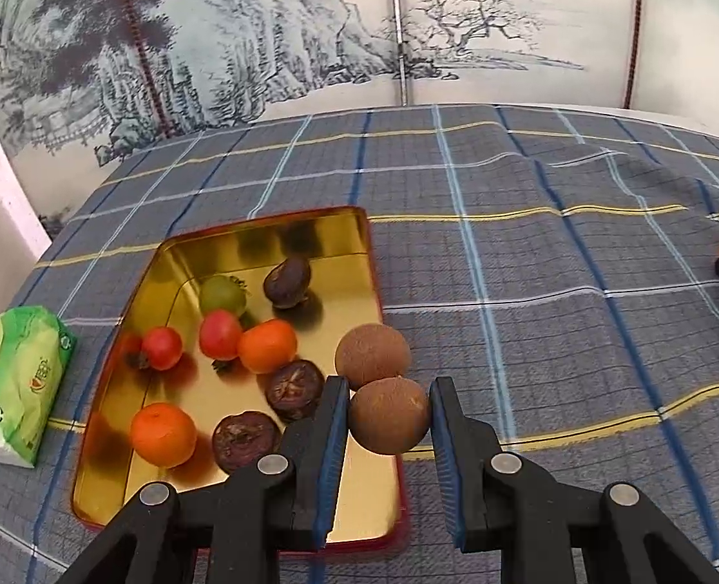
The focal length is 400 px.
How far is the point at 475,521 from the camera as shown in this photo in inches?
2.47

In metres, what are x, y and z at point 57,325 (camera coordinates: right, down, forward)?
(-0.270, 0.030, 0.276)

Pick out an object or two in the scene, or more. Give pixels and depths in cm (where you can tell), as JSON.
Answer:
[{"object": "table", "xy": [555, 339], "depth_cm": 24.5}, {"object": "green packet", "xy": [9, 384]}, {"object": "brown fruit", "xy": [372, 356], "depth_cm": 13.0}, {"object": "gold tin", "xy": [263, 243], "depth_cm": 32.0}]

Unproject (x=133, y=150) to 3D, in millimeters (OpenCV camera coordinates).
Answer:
(-507, -307, 737)

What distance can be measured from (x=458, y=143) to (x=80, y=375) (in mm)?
496

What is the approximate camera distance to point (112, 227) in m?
0.453

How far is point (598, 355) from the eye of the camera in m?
0.228

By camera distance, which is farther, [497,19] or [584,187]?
[497,19]

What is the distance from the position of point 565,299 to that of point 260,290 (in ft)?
0.789

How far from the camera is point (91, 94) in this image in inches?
24.58

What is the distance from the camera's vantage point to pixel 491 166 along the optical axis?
0.419m

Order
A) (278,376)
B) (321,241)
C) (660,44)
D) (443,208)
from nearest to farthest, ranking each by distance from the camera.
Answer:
1. (278,376)
2. (321,241)
3. (443,208)
4. (660,44)

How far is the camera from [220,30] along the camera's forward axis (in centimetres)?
59.1

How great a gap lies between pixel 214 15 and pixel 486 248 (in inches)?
25.79

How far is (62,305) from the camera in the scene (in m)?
0.350

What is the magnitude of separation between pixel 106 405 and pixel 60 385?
4.94 inches

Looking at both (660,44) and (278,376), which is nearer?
(278,376)

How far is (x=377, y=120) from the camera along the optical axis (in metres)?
0.570
